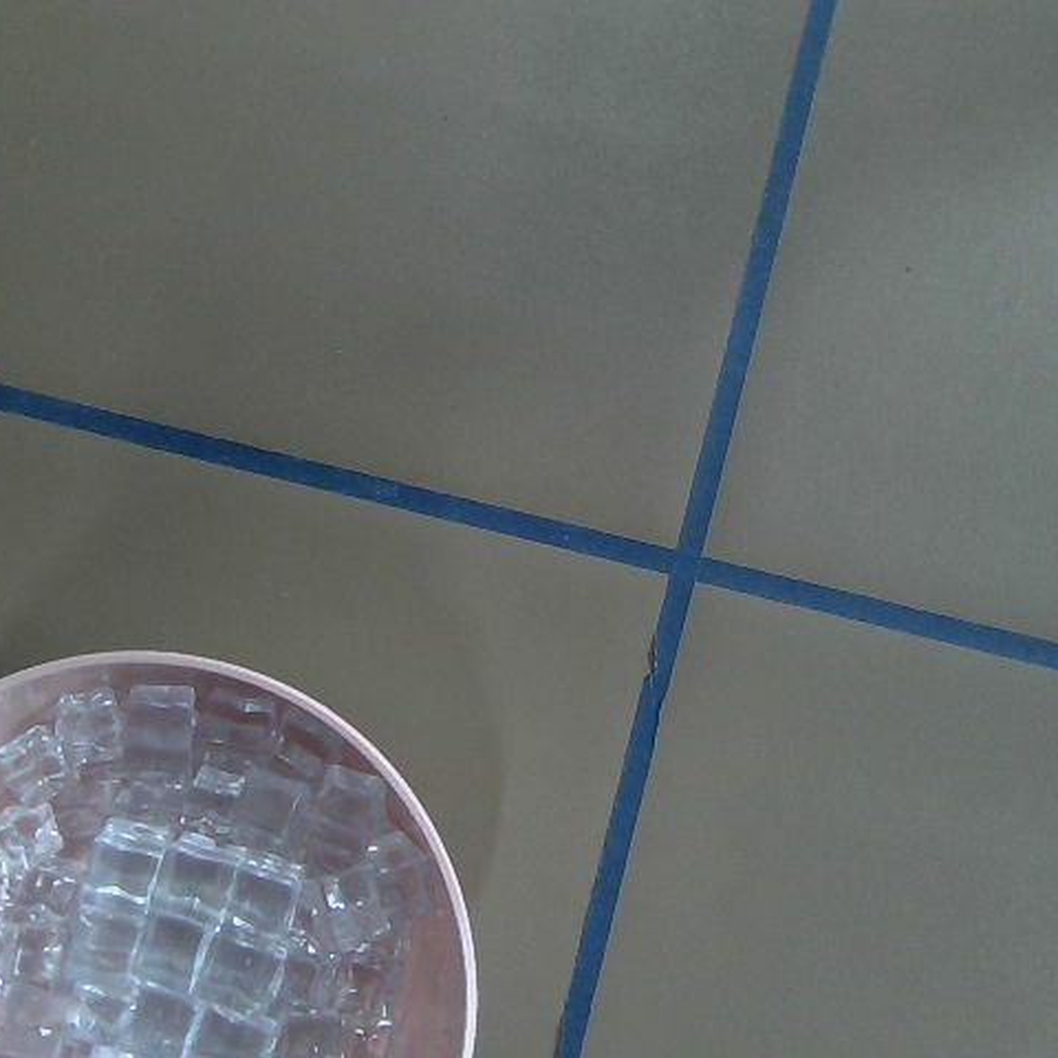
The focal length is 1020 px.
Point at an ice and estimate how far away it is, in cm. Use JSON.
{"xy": [31, 759], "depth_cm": 34.2}
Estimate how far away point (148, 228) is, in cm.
40.3
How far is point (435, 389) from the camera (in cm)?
40.2
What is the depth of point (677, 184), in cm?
40.5
